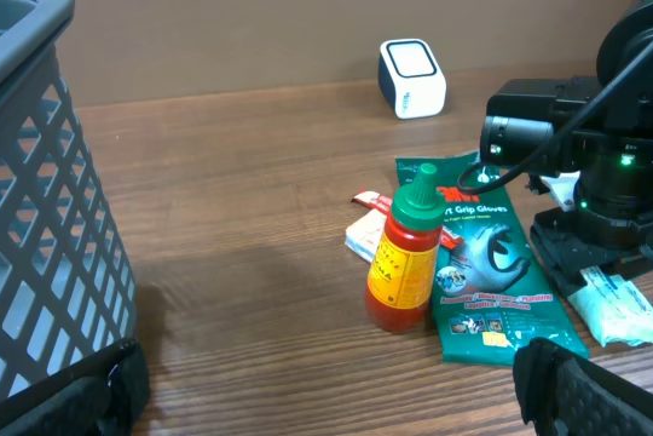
(1) Using top-left origin pixel coordinates, which of the sauce bottle located at (402, 271) or the green lid has the maximum vertical coordinate?
Solution: the sauce bottle
(2) Pushing the packet located at (498, 309) leftward: does that bring it nearer the image centre?
Solution: yes
